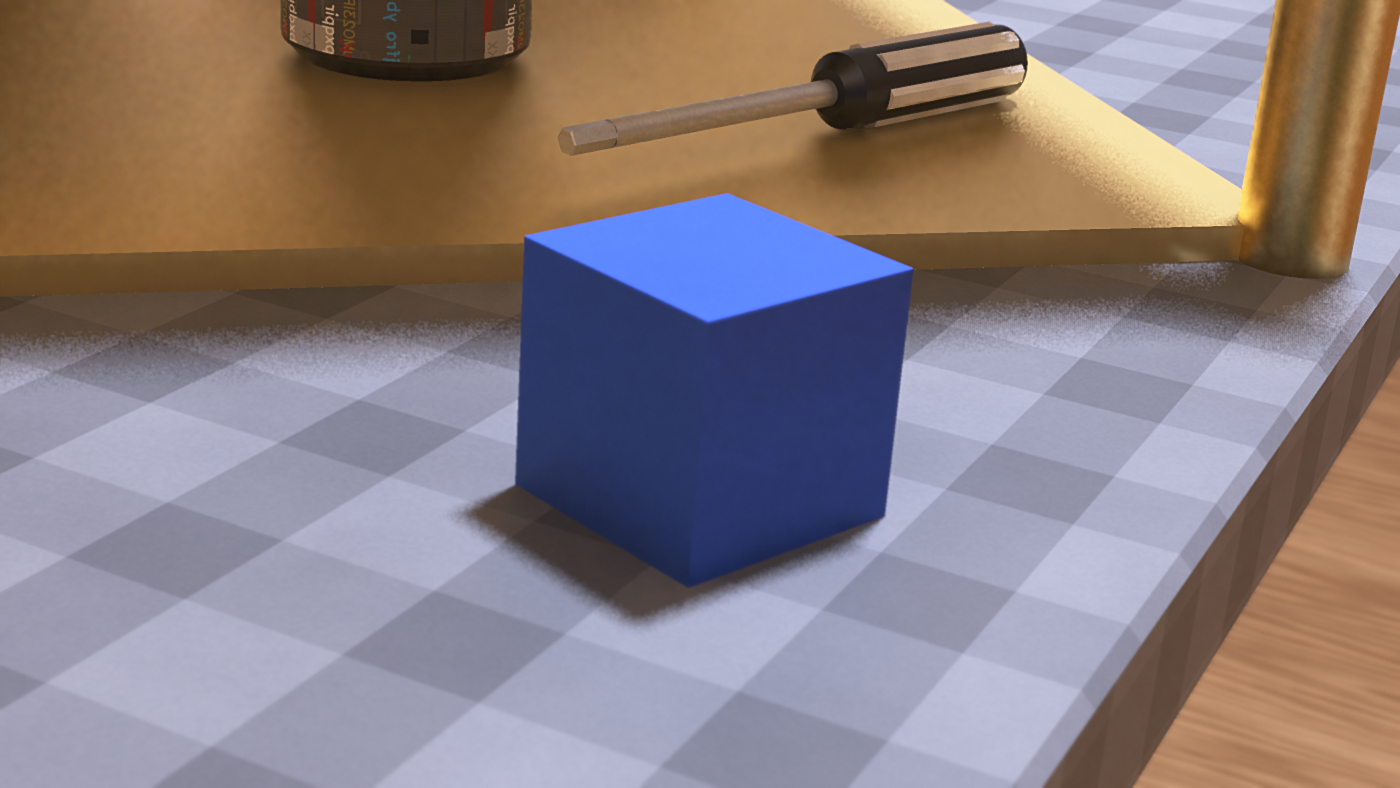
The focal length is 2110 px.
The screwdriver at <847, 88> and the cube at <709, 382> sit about 0.179 m from each other.
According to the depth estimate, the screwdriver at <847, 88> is 0.413 m from the camera.
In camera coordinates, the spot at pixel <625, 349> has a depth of 0.255 m.
